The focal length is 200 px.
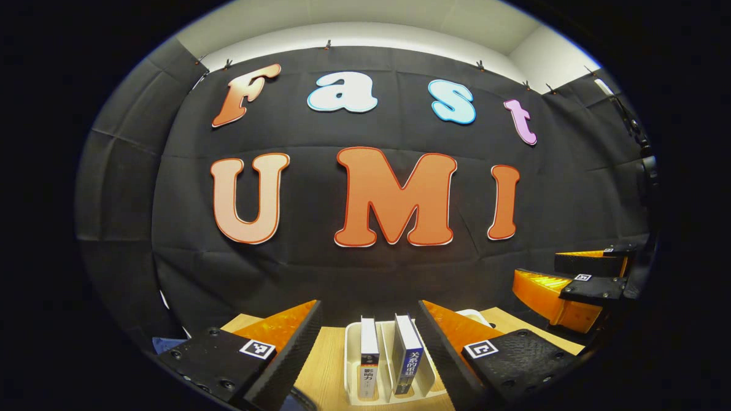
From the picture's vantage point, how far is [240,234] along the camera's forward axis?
56.2 cm

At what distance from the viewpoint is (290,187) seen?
57.6 centimetres

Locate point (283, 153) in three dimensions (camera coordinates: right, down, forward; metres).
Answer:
(-0.261, -0.189, 0.566)

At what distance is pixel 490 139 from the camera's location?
590 millimetres

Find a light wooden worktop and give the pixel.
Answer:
(327, 370)

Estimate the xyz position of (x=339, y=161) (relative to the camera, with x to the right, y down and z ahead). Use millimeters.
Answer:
(-80, -152, 578)

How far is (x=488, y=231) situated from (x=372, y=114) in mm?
606

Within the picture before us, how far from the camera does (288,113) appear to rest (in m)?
0.57

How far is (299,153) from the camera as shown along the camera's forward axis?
0.57m

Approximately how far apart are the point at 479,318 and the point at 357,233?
0.46 meters

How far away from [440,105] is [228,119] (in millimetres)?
791

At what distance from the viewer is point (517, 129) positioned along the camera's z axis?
0.59 metres

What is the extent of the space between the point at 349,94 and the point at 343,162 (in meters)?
0.29

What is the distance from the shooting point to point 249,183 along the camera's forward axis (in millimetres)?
563

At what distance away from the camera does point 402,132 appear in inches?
23.19
